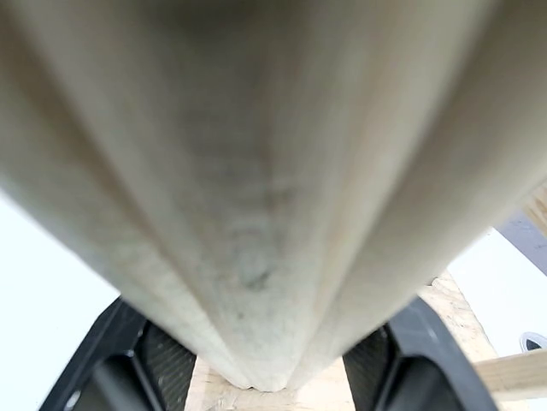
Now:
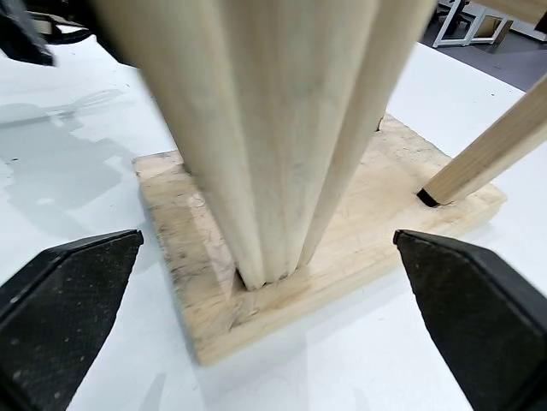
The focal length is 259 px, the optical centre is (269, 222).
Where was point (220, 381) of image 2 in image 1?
out of view
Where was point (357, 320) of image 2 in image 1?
out of view
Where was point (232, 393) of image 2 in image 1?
out of view
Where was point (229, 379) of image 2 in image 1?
out of view
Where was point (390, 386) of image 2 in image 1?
out of view
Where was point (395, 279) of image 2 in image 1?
out of view
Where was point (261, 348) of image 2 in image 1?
out of view
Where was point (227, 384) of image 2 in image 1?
out of view
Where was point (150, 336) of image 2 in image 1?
out of view
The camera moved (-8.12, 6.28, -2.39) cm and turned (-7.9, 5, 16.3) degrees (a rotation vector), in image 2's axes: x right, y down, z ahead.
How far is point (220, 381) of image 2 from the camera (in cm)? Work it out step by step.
Same point in image 1: out of view, so can't triangulate
Estimated depth ≈ 12.2 cm
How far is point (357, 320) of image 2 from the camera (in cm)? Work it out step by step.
Same point in image 1: out of view, so can't triangulate
Estimated depth ≈ 14.6 cm
